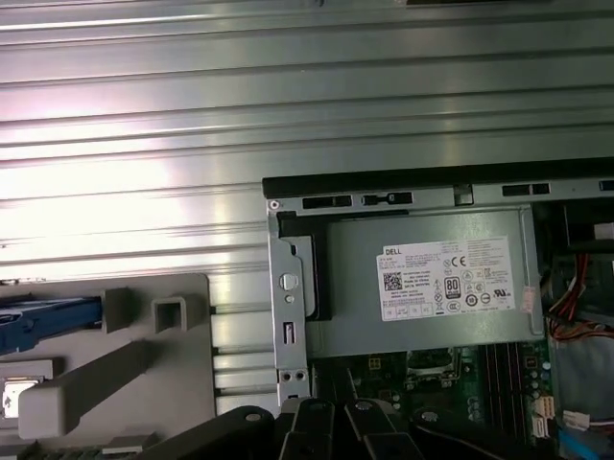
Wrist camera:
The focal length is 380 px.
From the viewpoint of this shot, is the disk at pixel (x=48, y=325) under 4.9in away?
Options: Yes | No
No
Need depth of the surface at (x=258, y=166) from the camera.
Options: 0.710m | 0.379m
0.379m
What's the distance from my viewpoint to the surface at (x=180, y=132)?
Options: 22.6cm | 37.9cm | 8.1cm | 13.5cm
37.9cm
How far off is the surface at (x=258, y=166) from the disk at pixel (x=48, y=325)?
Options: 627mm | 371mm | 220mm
220mm
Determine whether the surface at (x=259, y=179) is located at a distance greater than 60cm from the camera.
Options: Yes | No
No
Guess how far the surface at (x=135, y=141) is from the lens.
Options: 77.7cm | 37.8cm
37.8cm
